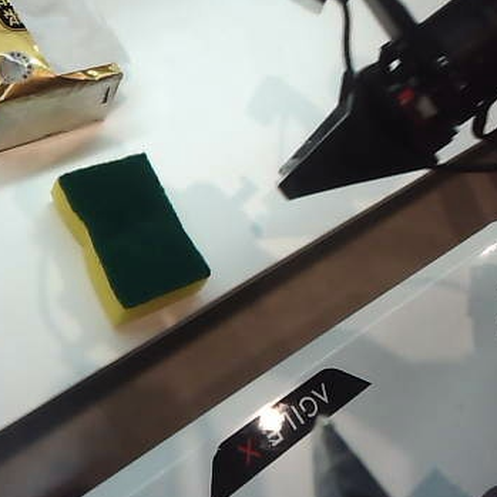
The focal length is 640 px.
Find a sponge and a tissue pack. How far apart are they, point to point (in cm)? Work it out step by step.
Sponge: at (144, 259), depth ≈ 42.0 cm
Tissue pack: at (7, 94), depth ≈ 41.3 cm
Gap across the image ≈ 13.7 cm
Depth gap = 42.0 - 41.3 = 0.7 cm
Distance = √(gap across the image² + depth gap²) = √(13.7² + 0.7²) = 13.7 cm
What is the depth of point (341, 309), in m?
0.513
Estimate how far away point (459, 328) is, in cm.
52.6
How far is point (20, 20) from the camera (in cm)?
44.0
